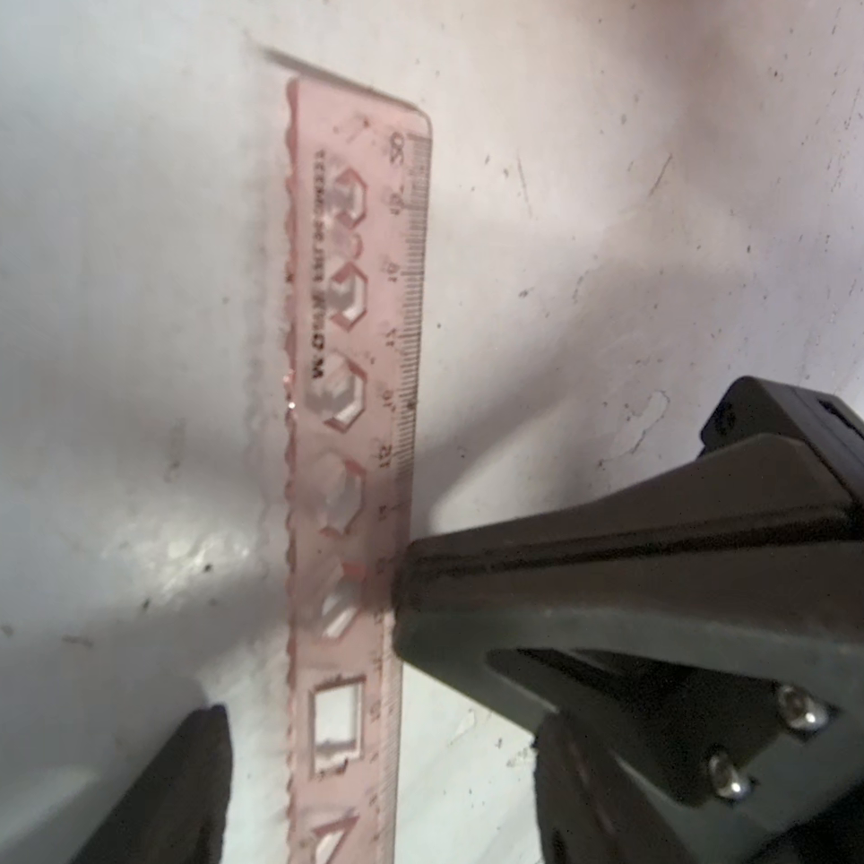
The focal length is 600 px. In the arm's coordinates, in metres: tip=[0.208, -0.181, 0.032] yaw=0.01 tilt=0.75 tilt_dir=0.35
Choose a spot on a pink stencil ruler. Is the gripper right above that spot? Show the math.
Pink stencil ruler: at (358, 139)
Where the gripper would land: (316, 676)
Error right in the image ≈ 0.008 m
Error up in the image ≈ 0.087 m
Image right, in the arm's axes = (cos(yaw), sin(yaw)) = (cos(0.01), sin(0.01)) = (1.000, 0.010)
Image up, in the arm's axes = (-sin(yaw), cos(yaw)) = (-0.010, 1.000)
Move = error right · image right + error up · image up = 0.008 · (1.000, 0.010) + 0.087 · (-0.010, 1.000) = (0.007, 0.087) m
Target = tip + move = (0.208, -0.181) + (0.007, 0.087) = (0.215, -0.094) m
Length of the move = √(0.007² + 0.087²) = 0.087 m
Lined up (within 0.02 m)? 0.087 ≥ 0.02, so no
